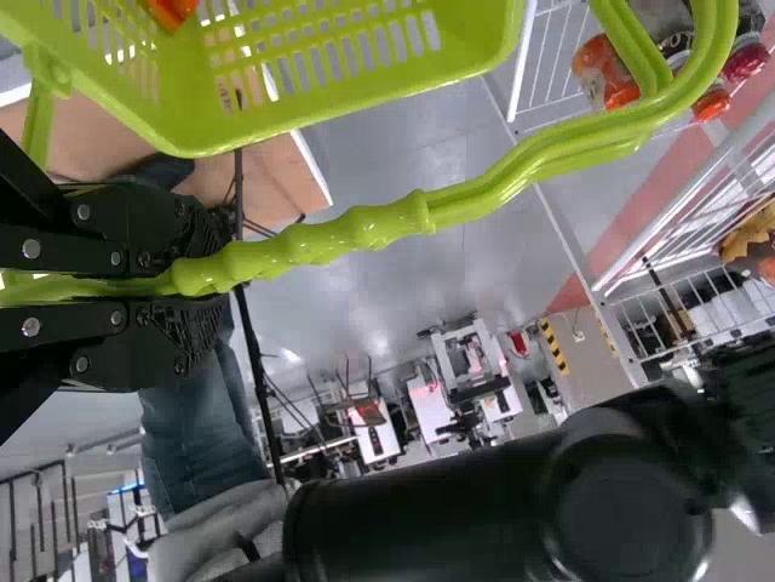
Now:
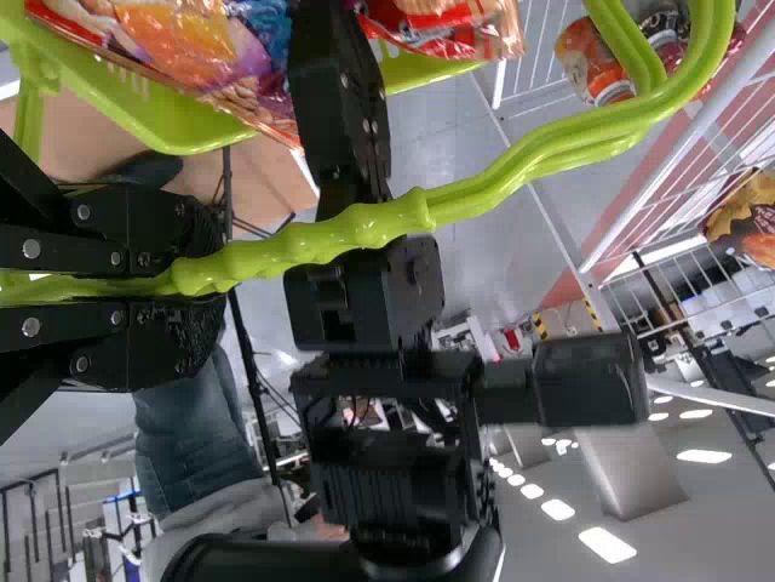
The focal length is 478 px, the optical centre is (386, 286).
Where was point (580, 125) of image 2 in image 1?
moved
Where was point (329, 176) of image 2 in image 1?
moved
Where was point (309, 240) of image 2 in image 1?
moved
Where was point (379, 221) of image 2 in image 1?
moved
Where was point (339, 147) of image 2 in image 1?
moved
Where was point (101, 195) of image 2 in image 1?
on the gripper
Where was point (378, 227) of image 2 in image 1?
moved
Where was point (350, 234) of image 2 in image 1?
moved
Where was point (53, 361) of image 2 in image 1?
on the gripper
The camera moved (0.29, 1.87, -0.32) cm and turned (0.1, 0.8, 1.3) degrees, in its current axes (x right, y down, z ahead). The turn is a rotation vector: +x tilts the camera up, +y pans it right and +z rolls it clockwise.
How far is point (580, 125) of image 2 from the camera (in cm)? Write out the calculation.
Match in image 1: it moved, so can't triangulate
Depth ~ 14.5 cm
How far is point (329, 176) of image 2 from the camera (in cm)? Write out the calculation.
Match in image 1: it moved, so can't triangulate
Depth ~ 19.1 cm
